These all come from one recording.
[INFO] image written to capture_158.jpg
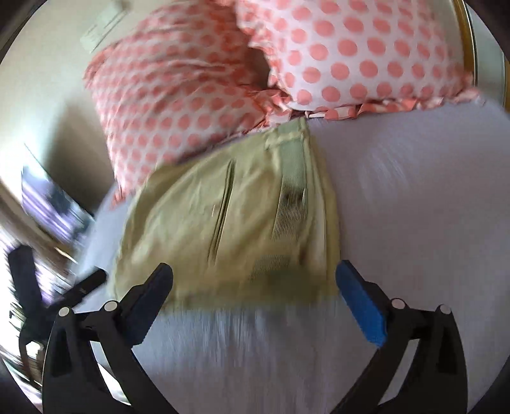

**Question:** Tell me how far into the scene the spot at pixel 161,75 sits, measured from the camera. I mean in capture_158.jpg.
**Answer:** 12.1 inches

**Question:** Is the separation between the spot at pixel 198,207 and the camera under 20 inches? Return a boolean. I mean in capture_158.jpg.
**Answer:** true

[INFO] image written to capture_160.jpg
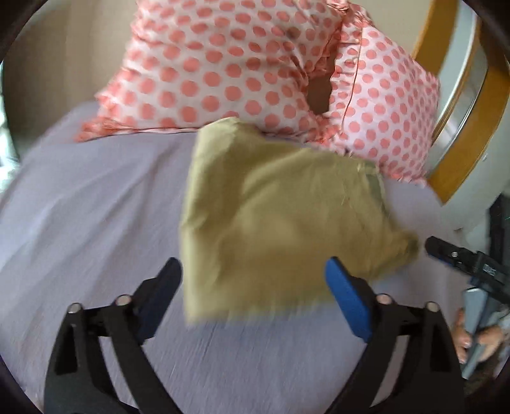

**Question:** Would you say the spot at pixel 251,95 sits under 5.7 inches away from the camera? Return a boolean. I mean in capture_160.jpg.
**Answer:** false

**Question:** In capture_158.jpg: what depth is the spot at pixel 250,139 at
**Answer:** 10.0 inches

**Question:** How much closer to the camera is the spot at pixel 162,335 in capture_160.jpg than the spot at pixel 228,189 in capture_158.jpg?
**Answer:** 4.5 inches

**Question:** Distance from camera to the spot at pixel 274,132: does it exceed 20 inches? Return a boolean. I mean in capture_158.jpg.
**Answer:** false

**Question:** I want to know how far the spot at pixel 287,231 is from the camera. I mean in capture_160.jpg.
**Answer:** 7.5 inches

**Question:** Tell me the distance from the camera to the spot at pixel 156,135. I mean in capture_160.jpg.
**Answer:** 10.8 inches

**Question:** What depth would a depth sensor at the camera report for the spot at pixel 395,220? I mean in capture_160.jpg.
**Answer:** 11.8 inches

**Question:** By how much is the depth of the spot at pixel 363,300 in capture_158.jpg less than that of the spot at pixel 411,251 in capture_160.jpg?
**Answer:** 5.1 inches

